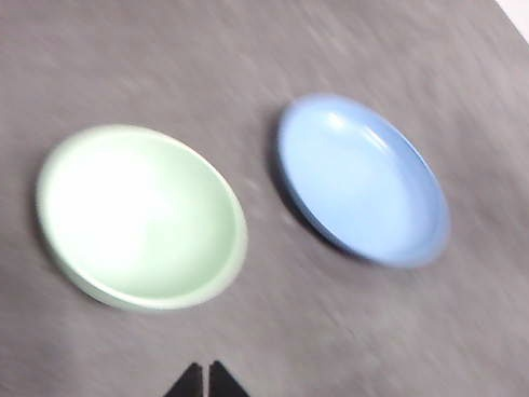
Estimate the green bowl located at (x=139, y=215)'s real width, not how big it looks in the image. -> Just about 145 mm.
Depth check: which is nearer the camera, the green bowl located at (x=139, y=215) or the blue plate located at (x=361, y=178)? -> Looks like the green bowl.
